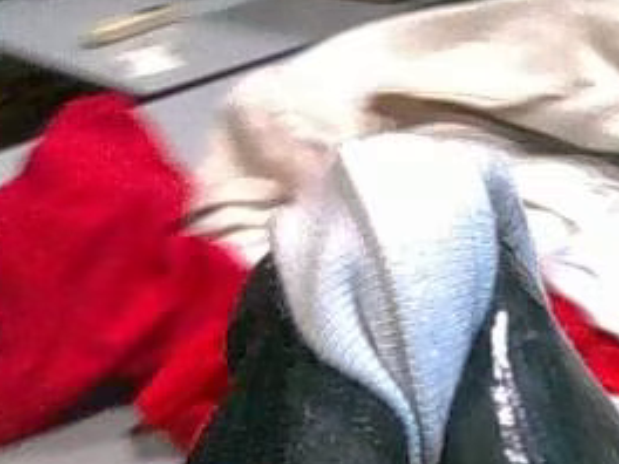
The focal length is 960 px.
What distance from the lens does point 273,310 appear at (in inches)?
2.81

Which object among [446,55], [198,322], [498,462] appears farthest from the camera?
[446,55]

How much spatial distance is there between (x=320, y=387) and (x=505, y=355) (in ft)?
0.044

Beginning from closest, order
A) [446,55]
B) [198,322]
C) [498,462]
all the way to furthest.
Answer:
[498,462] < [198,322] < [446,55]

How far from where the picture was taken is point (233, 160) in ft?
2.189

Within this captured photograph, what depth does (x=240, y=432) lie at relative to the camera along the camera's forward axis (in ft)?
0.215

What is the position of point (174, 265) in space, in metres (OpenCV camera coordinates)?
(-0.063, 0.016, 0.448)

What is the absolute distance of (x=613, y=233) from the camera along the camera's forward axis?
40.8 centimetres

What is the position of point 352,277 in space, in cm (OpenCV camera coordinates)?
(0.3, 0.3, 7.0)

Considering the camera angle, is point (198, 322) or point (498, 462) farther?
point (198, 322)

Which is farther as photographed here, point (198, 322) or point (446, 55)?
point (446, 55)

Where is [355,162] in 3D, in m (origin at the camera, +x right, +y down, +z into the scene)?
(0.004, -0.006, 0.076)

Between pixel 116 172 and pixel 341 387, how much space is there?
459 millimetres

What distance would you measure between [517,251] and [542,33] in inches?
21.26

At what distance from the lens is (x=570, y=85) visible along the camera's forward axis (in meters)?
0.501

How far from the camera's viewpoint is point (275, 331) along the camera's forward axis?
0.229 ft

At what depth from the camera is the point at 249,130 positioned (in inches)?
26.16

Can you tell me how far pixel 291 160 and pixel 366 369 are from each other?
51.8 cm

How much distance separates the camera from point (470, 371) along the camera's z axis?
0.068m

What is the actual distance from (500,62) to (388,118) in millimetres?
88

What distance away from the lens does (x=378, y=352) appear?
2.67 inches
